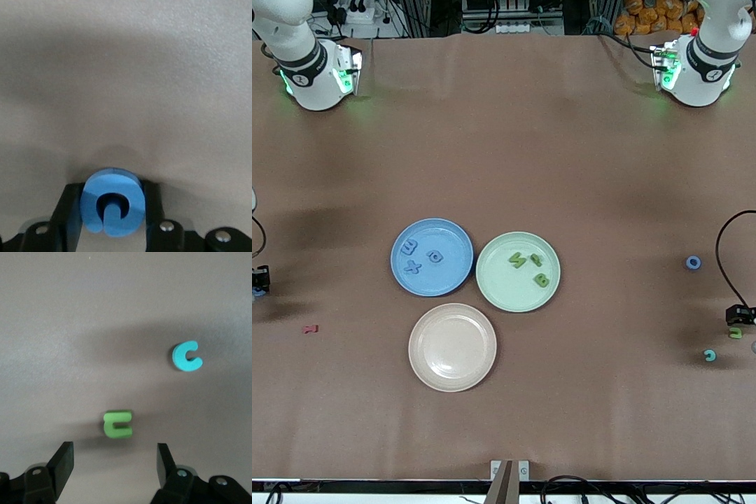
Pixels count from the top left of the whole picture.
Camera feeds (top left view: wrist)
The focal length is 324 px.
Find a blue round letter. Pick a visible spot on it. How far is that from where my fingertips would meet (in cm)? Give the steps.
Where the fingertips would meet: pixel (112, 200), depth ≈ 16.4 cm
Blue round letter: pixel (110, 202), depth ≈ 14.8 cm
Forward = object depth − fingertip depth = 14.8 − 16.4 = -1.6 cm
Right of the fingertips ≈ 0.0 cm
Down from the fingertips ≈ -0.5 cm
Straight-line distance = √(forward² + right² + down²) = √((-1.6)² + 0.0² + (-0.5)²) = 1.7 cm
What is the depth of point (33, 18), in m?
0.14
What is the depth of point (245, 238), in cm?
10.8
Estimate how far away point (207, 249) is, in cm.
10.8
